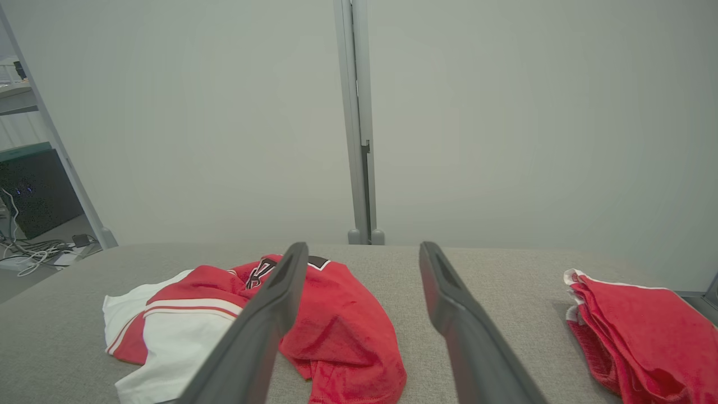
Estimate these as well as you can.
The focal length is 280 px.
The spot at (384, 120) lies at roughly 702 mm from the camera.
The spot at (241, 246) is at a depth of 560 mm.
As the crow flies, the spot at (225, 54) to the spot at (254, 102) is 130 mm.
